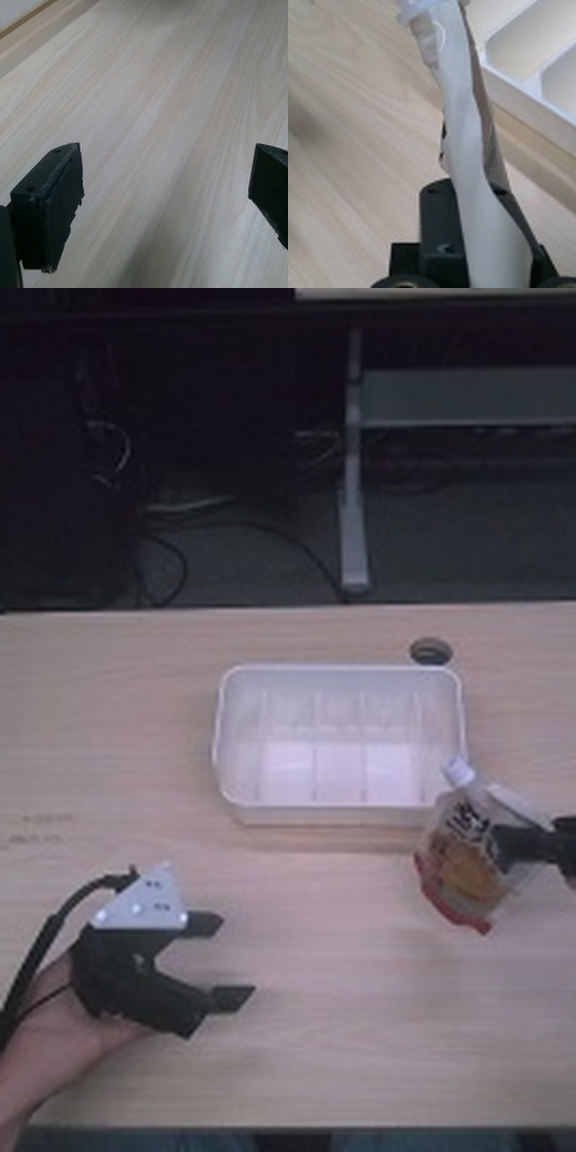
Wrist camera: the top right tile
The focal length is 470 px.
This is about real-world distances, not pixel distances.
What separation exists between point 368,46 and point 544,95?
19.7 centimetres

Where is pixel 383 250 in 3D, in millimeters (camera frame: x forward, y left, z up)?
(296, 31, -69)

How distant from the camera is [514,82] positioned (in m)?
0.282

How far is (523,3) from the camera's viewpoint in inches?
14.85

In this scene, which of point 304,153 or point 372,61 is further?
point 372,61

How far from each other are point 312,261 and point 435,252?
246 millimetres

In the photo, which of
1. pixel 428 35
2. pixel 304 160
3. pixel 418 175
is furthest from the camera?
pixel 304 160

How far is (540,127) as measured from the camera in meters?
0.300

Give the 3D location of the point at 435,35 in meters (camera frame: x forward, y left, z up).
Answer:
(0.085, 0.000, 0.019)

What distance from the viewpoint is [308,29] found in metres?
0.462

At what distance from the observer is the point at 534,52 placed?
332mm

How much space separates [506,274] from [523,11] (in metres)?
0.250

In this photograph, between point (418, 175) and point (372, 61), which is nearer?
point (418, 175)

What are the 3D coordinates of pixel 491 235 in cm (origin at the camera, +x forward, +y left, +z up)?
(7.7, -1.0, -1.5)

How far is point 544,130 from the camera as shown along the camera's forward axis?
11.82 inches

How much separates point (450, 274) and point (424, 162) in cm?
25.2

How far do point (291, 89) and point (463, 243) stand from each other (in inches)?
14.33

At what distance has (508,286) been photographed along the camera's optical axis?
0.075 meters

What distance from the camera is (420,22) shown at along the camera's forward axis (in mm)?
86

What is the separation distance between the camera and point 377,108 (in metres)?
0.373

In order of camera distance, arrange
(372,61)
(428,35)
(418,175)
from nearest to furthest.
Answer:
(428,35) < (418,175) < (372,61)

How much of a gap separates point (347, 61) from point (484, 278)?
36.4cm
